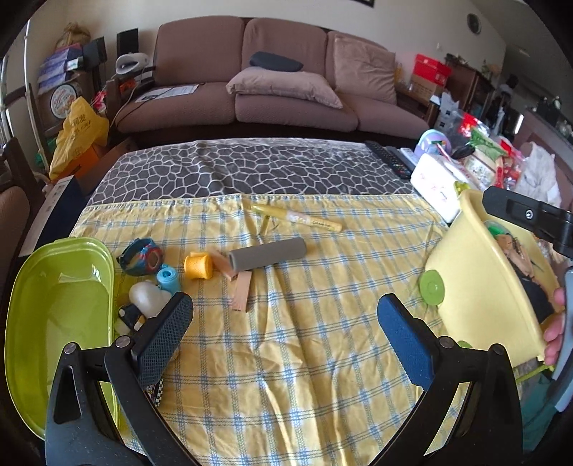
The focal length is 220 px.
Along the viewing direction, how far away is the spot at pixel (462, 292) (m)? 0.203 metres
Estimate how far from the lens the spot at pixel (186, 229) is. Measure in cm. 31.0 centimetres
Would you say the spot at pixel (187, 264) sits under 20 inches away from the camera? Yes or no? yes
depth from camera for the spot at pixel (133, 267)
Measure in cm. 22.8 centimetres
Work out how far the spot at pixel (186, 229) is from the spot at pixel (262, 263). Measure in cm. 13.4 centimetres
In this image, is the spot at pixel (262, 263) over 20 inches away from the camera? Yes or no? no
